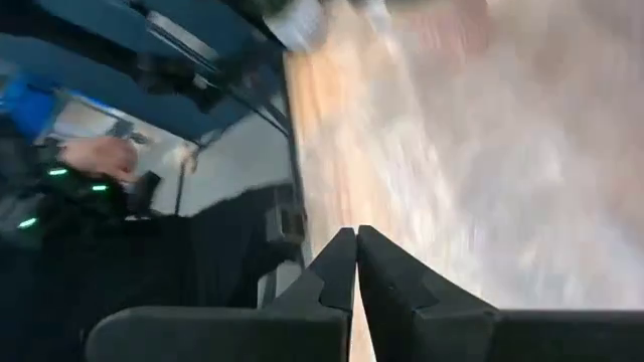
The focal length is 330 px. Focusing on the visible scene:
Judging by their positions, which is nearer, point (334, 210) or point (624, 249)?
point (624, 249)

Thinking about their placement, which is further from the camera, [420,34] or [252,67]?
[252,67]

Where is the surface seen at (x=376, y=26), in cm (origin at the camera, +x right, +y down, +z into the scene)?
(7.9, -22.5, 47.0)

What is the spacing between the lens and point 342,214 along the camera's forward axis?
0.407 m

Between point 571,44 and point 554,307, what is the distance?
0.228 m

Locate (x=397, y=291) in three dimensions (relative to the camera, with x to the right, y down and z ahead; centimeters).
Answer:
(1.5, 2.2, 6.5)

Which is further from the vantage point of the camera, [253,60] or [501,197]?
[253,60]

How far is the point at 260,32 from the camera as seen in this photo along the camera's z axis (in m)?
0.654

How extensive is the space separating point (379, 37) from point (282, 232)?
0.993 feet

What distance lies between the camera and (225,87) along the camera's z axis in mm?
724

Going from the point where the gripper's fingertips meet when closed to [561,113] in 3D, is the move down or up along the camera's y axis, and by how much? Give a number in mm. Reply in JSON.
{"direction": "up", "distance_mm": 78}

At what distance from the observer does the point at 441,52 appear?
0.381 m

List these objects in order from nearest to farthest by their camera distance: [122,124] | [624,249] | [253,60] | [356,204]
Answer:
1. [624,249]
2. [356,204]
3. [253,60]
4. [122,124]

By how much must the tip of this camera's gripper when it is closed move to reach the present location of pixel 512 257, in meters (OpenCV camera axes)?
(0.151, 0.046, 0.165)

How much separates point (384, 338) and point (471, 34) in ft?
1.249

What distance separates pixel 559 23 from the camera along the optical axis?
301 mm

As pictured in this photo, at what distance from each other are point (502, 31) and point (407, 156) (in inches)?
6.34

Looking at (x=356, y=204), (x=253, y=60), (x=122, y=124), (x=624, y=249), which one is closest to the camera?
(x=624, y=249)

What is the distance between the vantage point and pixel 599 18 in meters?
0.281

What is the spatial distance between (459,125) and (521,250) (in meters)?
0.137

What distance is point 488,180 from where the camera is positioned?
0.305 m

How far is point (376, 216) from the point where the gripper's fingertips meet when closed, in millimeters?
270

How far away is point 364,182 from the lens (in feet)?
1.307

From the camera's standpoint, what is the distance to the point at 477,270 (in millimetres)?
290

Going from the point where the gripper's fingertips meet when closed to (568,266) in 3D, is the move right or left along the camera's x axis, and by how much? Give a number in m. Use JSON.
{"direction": "right", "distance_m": 0.178}

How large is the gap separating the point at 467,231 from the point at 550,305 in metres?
0.084

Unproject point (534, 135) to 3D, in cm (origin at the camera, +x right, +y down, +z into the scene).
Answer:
(18.9, -4.2, 28.8)
